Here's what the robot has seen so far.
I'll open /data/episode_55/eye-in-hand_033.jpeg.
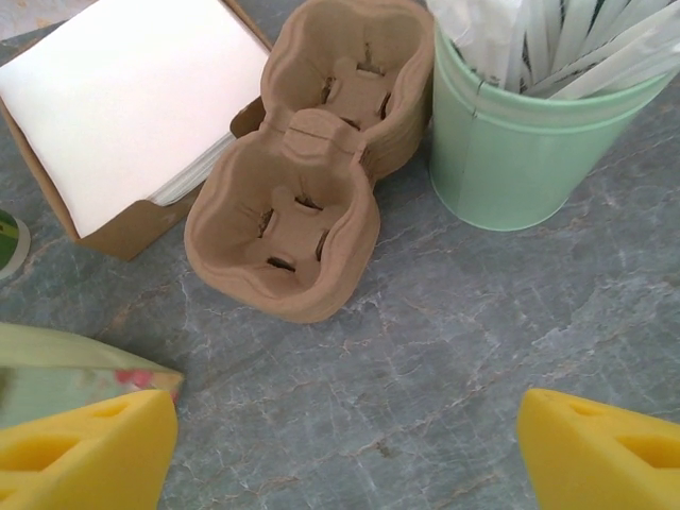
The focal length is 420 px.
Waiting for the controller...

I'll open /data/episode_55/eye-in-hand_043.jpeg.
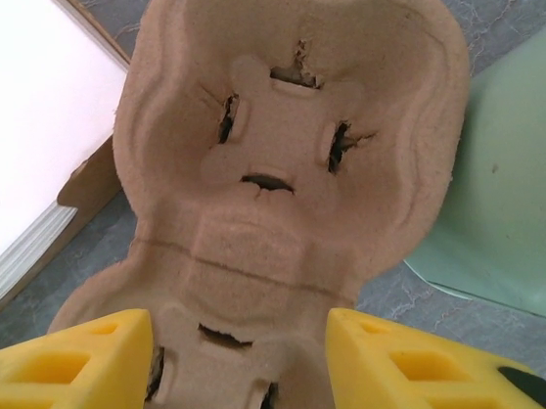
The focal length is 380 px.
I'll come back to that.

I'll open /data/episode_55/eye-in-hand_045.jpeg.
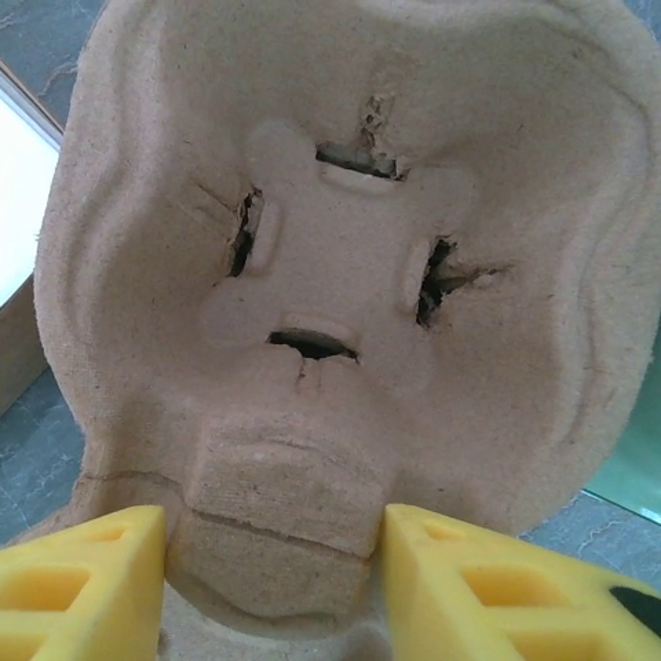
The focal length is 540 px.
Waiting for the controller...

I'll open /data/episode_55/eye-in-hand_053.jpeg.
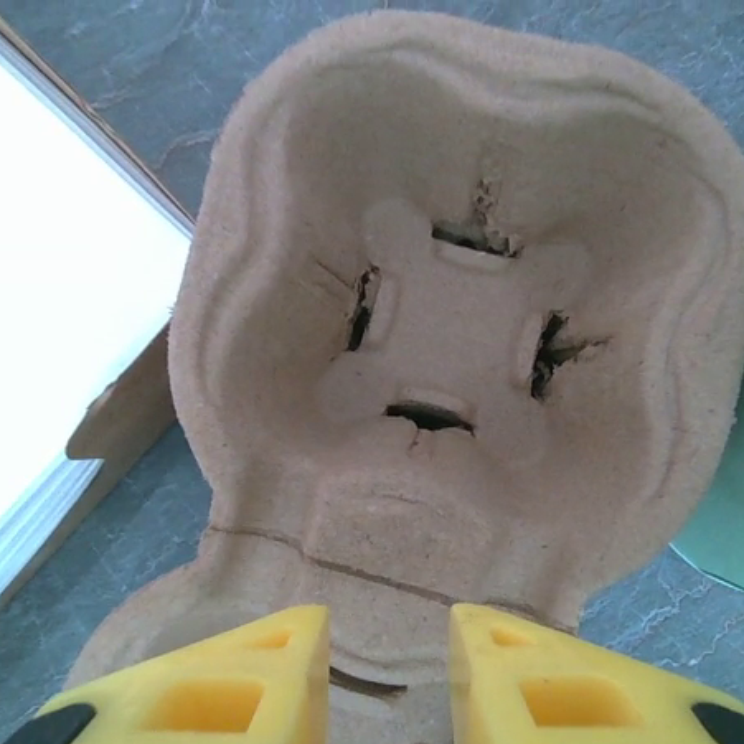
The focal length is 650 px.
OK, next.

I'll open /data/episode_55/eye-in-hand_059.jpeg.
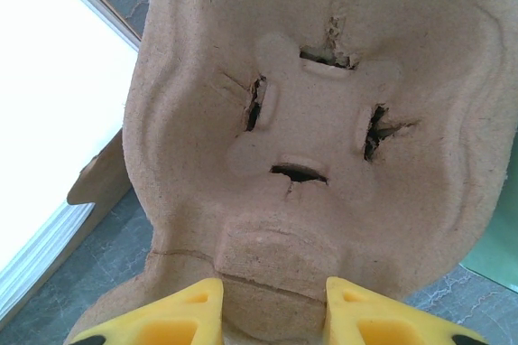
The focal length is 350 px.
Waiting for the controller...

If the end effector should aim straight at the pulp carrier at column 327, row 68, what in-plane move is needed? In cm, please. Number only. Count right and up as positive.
[+1.8, +4.7]
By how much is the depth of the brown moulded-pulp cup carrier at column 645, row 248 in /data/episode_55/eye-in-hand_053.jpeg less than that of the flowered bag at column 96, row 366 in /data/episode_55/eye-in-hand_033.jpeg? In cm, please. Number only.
10.8
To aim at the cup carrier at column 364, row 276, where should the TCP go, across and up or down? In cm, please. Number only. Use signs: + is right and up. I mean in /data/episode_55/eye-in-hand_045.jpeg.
[+2.1, +2.7]
